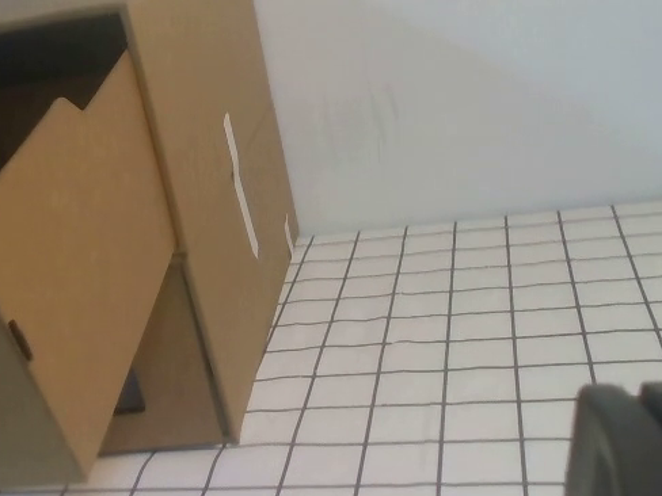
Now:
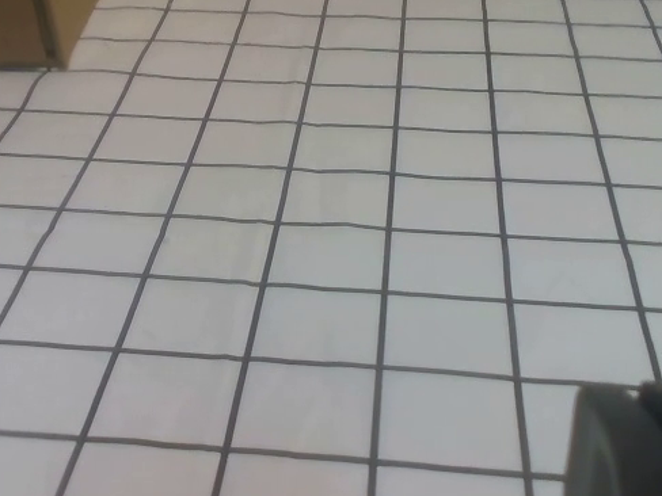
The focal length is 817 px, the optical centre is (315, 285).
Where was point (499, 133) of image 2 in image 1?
hidden
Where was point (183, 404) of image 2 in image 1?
out of view
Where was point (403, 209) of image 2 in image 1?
out of view
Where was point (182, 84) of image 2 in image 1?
[334, 451]
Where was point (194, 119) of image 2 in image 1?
[348, 487]
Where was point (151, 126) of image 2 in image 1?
out of view
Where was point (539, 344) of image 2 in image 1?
out of view
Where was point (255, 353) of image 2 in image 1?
out of view
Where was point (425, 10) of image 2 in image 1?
[534, 357]
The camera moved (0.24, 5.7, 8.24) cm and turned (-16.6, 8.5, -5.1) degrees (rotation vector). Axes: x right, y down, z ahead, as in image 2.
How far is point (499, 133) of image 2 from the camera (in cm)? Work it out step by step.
Same point in image 1: hidden, so can't triangulate
Depth by eye ≈ 39.3 cm
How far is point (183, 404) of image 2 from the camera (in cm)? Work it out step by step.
Same point in image 1: out of view, so can't triangulate
Depth by eye ≈ 27.7 cm
